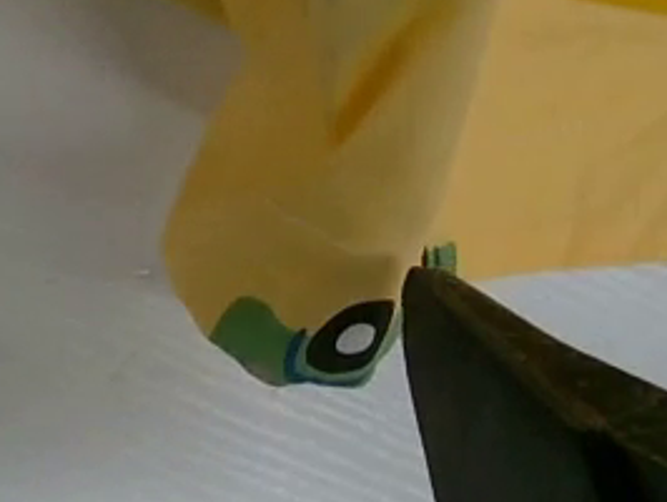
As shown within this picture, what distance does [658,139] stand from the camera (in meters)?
0.24

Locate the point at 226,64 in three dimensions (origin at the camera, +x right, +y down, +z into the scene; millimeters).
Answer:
(-23, -40, 209)

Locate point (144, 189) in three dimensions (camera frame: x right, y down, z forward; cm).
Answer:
(-4.1, -1.3, 20.9)

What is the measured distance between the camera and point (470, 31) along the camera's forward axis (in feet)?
0.47

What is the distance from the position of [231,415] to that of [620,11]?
0.416 ft

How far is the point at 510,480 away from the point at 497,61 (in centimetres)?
13.4

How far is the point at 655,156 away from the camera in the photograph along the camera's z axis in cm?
23.7

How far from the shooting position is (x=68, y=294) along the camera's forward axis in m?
0.21

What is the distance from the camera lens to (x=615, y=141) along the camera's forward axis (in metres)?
0.23

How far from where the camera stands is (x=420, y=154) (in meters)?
0.14

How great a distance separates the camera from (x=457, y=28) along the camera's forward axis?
140 mm

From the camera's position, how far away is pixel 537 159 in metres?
0.23

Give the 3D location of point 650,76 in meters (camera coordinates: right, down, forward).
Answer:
(0.072, -0.040, 0.234)

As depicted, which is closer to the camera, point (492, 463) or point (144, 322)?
point (492, 463)

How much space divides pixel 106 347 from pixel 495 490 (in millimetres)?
122

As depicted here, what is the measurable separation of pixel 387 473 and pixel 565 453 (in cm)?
14.9

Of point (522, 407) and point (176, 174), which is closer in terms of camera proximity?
point (522, 407)

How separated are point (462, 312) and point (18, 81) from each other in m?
0.12

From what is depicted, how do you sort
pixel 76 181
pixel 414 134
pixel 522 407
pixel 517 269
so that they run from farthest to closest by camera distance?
pixel 517 269 > pixel 76 181 > pixel 414 134 > pixel 522 407

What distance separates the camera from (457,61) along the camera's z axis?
0.14 m

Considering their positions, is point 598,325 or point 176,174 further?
point 598,325

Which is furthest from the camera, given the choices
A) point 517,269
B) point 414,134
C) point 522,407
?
point 517,269

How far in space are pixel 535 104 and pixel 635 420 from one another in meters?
0.14
